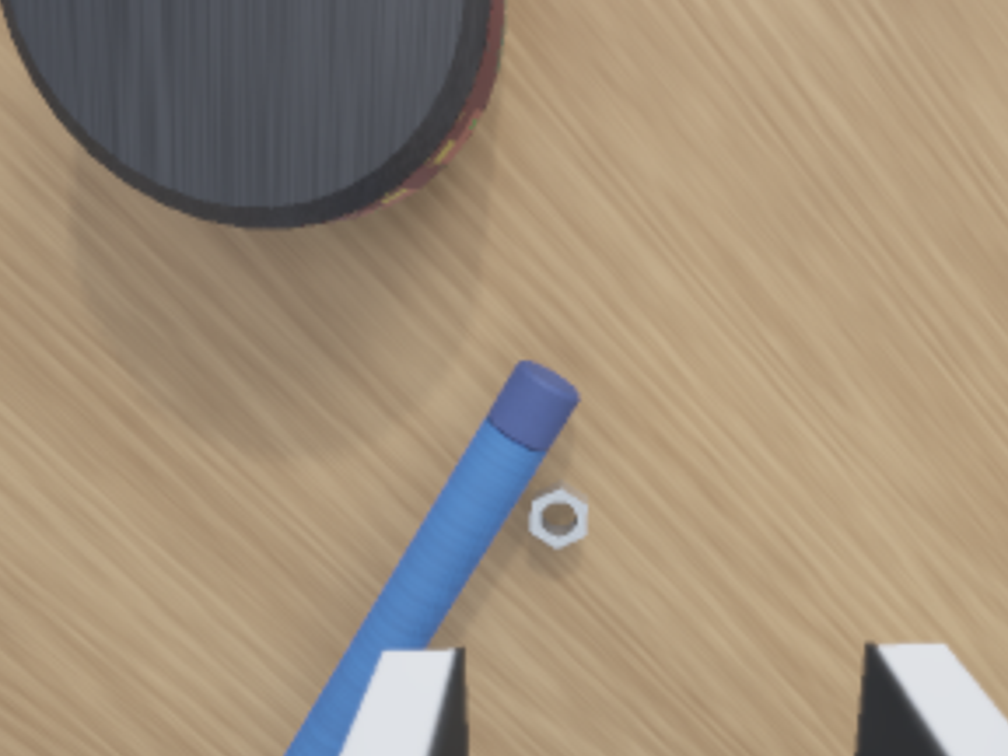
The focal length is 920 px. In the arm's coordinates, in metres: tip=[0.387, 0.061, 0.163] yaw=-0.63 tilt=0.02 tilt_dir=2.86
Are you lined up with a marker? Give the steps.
Marker: pixel (421, 586)
Spot straight below the gripper: (630, 457)
Error right in the picture ≈ -0.047 m
Error up in the picture ≈ -0.026 m
Picture right, in the arm's axes = (cos(yaw), sin(yaw)) = (cos(-0.63), sin(-0.63)) = (0.808, -0.589)
Picture up, in the arm's axes = (-sin(yaw), cos(yaw)) = (0.589, 0.808)
Move = error right × picture right + error up × picture up = -0.047 × (0.808, -0.589) + (-0.026) × (0.589, 0.808) = (-0.053, 0.007) m
Target = tip + move = (0.387, 0.061) + (-0.053, 0.007) = (0.334, 0.068) m
Distance to move = √((-0.053)² + 0.007²) = 0.053 m
Lined up (within 0.02 m)? 0.053 ≥ 0.02, so no
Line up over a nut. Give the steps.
Nut: pixel (544, 526)
Spot straight below the gripper: (630, 457)
Error right in the picture ≈ -0.020 m
Error up in the picture ≈ -0.016 m
Picture right, in the arm's axes = (cos(yaw), sin(yaw)) = (cos(-0.63), sin(-0.63)) = (0.808, -0.589)
Picture up, in the arm's axes = (-sin(yaw), cos(yaw)) = (0.589, 0.808)
Move = error right × picture right + error up × picture up = -0.020 × (0.808, -0.589) + (-0.016) × (0.589, 0.808) = (-0.026, -0.001) m
Target = tip + move = (0.387, 0.061) + (-0.026, -0.001) = (0.361, 0.060) m
Distance to move = √((-0.026)² + (-0.001)²) = 0.026 m
Lined up to begin with (within 0.02 m)? 0.026 ≥ 0.02, so no
